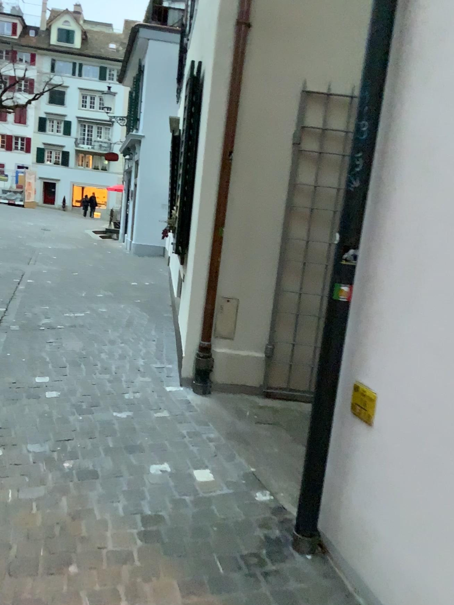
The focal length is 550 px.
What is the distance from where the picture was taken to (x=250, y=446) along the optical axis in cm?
312

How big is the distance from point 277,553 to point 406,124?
1652 mm

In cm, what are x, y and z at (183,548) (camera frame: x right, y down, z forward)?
(-17, 95, 213)

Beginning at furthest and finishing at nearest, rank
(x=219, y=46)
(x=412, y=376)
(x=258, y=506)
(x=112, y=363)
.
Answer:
(x=112, y=363), (x=219, y=46), (x=258, y=506), (x=412, y=376)

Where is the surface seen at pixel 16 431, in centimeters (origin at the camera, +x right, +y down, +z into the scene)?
(-115, 71, 302)

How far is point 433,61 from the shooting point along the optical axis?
1739mm

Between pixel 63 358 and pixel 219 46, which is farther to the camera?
pixel 63 358

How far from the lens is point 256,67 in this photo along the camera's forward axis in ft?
11.9

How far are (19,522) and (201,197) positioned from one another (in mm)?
2339

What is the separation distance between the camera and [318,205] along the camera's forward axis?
3777 millimetres

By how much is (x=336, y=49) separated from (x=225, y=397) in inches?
96.7

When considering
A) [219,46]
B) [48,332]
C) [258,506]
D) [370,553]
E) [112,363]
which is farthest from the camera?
[48,332]

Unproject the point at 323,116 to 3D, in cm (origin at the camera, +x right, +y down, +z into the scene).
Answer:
(65, -124, 367)

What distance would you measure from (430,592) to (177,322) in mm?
2698

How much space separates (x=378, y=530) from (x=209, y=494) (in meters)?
0.90

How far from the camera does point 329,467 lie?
2224 millimetres

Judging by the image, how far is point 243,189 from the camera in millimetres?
3778

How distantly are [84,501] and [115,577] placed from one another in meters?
0.52

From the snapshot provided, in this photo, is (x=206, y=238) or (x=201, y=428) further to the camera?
(x=206, y=238)

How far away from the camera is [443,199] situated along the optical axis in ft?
5.42

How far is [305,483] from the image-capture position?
7.08 ft

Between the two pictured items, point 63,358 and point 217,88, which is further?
point 63,358

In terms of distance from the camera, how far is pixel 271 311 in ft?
12.9
